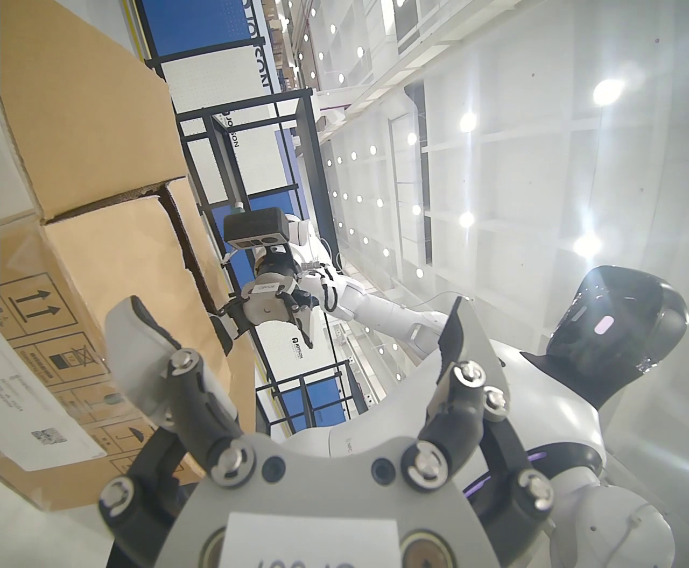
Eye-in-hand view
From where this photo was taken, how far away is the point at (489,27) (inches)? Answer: 141.9 in.
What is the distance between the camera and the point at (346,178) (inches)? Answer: 295.5 in.
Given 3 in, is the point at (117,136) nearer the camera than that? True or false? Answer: False.
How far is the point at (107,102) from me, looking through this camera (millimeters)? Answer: 173 mm.
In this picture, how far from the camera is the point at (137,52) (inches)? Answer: 79.0 in.
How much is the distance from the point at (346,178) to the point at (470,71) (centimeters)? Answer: 392.4 cm.
